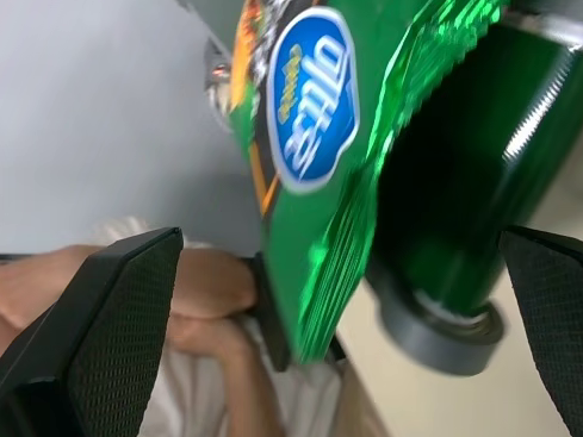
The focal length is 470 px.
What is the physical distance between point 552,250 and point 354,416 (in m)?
0.672

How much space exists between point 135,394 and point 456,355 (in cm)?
9.2

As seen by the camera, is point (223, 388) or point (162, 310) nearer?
point (162, 310)

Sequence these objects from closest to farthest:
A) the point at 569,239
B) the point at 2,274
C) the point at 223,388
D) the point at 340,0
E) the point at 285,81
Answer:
the point at 569,239
the point at 340,0
the point at 285,81
the point at 2,274
the point at 223,388

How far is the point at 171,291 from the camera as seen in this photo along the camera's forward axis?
0.321ft

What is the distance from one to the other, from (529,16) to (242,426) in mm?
672

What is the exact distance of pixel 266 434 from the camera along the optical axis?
0.666 m

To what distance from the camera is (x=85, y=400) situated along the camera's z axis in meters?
0.062

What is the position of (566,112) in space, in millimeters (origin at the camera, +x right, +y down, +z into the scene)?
(62, -24, 103)

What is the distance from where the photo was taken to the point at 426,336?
133 millimetres

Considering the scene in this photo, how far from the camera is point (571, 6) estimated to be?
90 millimetres

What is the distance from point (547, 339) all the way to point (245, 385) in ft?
2.137

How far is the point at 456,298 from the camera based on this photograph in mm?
133

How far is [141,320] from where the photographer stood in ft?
0.267

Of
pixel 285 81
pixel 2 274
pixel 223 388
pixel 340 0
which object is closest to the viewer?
pixel 340 0

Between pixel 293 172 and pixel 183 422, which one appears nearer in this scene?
pixel 293 172

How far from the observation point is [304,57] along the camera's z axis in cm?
12.3

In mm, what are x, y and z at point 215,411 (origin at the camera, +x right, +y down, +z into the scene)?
(-115, 292, 717)

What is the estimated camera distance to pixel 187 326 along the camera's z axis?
715mm

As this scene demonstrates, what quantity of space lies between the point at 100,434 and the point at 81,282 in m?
0.022

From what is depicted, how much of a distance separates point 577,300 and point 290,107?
0.084 meters

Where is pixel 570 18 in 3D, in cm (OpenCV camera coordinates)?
(5.7, -4.1, 9.1)

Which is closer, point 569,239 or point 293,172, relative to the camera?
point 569,239
